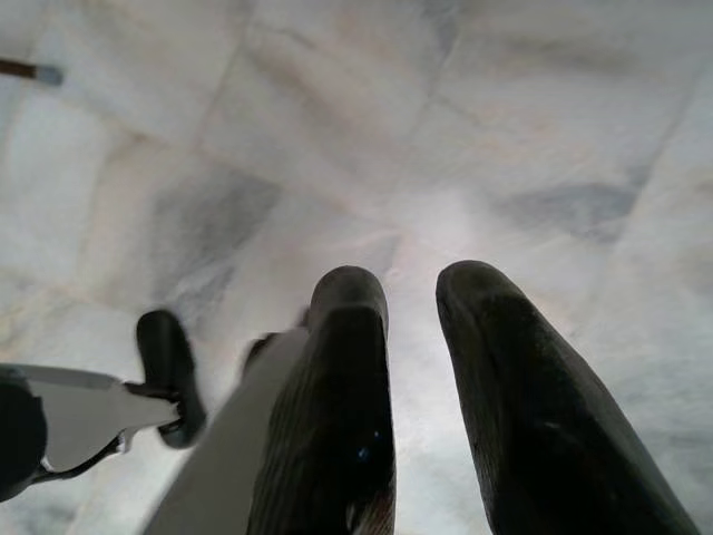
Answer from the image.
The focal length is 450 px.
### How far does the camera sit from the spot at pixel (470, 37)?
About 61.0 cm from the camera.

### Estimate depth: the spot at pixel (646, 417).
About 62.1 cm from the camera.

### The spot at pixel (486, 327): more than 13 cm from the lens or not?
no

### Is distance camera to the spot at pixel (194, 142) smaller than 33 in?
yes

